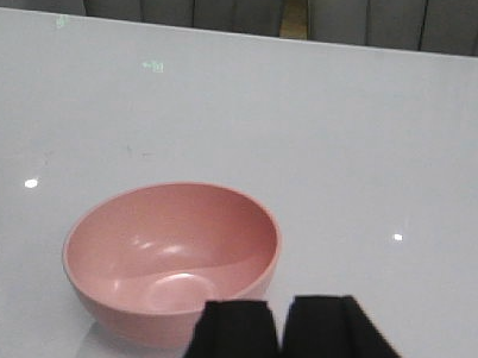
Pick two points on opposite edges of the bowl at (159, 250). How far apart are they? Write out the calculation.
Actual span ≈ 13.3 cm
Edges: (86, 308), (258, 203)
Span in pixels = √((258 − 86)² + (308 − 203)²) = 202 px
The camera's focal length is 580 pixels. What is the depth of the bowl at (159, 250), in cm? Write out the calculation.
Distance = focal length × actual span / span in pixels = 580 × 13.3 / 202 = 38.2 cm
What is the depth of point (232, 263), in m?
0.415
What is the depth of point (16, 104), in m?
0.664
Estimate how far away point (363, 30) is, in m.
1.238
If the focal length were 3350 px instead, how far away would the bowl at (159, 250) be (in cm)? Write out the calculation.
Distance = focal length × actual span / span in pixels = 3350 × 13.3 / 202 = 220.6 cm
